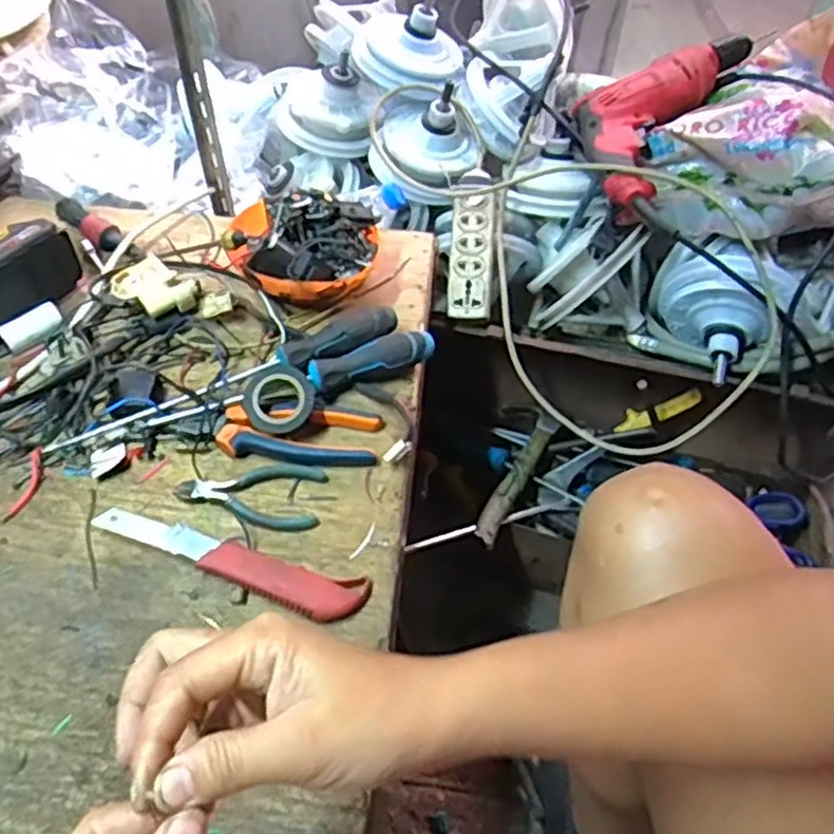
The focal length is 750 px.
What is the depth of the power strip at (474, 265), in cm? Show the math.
Opposite edges: (472, 195), (470, 322)
Real size parallel to the image plane: about 14.1 cm
Size in pixels = sqrt((472 - 470)^2 + (322 - 195)^2) = 127 px
Depth = focal length * real size / size in pixels = 750 * 14.1 / 127 = 83.3 cm
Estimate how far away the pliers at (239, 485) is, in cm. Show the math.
Opposite edges: (177, 498), (313, 515)
Real size parallel to the image plane: about 10.8 cm
Size in pixels = sqrt((313 - 177)^2 + (515 - 498)^2) = 137 px
Depth = focal length * real size / size in pixels = 750 * 10.8 / 137 = 59.1 cm
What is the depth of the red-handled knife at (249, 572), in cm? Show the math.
Opposite edges: (91, 524), (365, 602)
Real size parallel to the image plane: about 20.8 cm
Size in pixels = sqrt((365 - 91)^2 + (602 - 524)^2) = 285 px
Depth = focal length * real size / size in pixels = 750 * 20.8 / 285 = 54.7 cm
